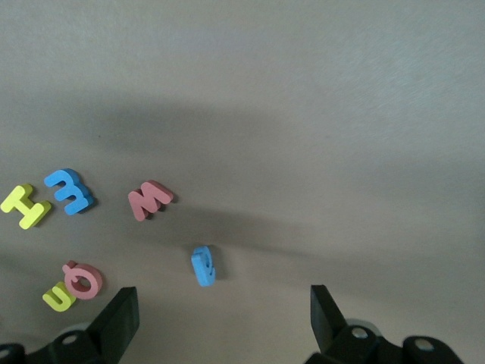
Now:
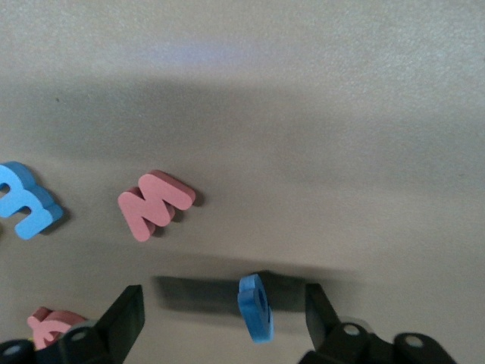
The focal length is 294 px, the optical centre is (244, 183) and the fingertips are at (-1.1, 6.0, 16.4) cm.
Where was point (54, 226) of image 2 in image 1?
[87, 208]
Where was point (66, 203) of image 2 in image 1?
[96, 195]
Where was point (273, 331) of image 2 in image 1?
[213, 279]
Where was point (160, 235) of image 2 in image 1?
[150, 218]
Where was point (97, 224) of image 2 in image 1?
[113, 209]
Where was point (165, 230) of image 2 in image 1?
[154, 215]
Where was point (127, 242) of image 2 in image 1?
[131, 221]
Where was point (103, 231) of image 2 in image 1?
[117, 214]
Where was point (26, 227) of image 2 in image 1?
[71, 207]
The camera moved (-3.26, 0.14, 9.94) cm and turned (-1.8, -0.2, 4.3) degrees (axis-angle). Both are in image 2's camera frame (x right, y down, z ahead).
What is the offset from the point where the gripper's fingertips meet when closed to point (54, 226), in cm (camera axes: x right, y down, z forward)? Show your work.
Same point in image 1: (87, 208)
Lens distortion: small
With the camera's turn undone = (87, 208) rotated by (1.8, 0.2, -4.3) degrees = (91, 210)
Disparity in x = 91 - 54 = 37 px
Pixels from centre = 91 - 244 = -153 px
Depth = (focal length * move right - pixels from centre * move ahead) / disparity = (294 * (-3.26) - (-153) * 9.94) / 37 = (-958.44 - (-1520.82)) / 37 = 562.38 / 37 = 15.2 cm
Right of the camera = (x - centre x) * depth / focal length = (54 - 244) * 15.2 / 294 = -9.8 cm
Down from the camera = (y - centre y) * depth / focal length = (226 - 183) * 15.2 / 294 = 2.2 cm
Offset = (right, down, depth) - fingertips = (-9.8, 2.2, 15.2) - (-1.1, 6.0, 16.4) = (-8.7, -3.8, -1.2) cm
Would closing now pinch that exact spot? no
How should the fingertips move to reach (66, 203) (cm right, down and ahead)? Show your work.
Same point in image 1: (96, 195)
Lens distortion: small
With the camera's turn undone = (96, 195) rotated by (1.8, 0.2, -4.3) degrees = (98, 197)
Disparity in x = 98 - 66 = 32 px
Pixels from centre = 98 - 244 = -146 px
Depth = (focal length * move right - pixels from centre * move ahead) / disparity = (294 * (-3.26) - (-146) * 9.94) / 32 = (-958.44 - (-1451.24)) / 32 = 492.8 / 32 = 15.4 cm
Right of the camera = (x - centre x) * depth / focal length = (66 - 244) * 15.4 / 294 = -9.3 cm
Down from the camera = (y - centre y) * depth / focal length = (203 - 183) * 15.4 / 294 = 1.0 cm
Offset = (right, down, depth) - fingertips = (-9.3, 1.0, 15.4) - (-1.1, 6.0, 16.4) = (-8.2, -5.0, -1.0) cm
Would closing now pinch that exact spot? no
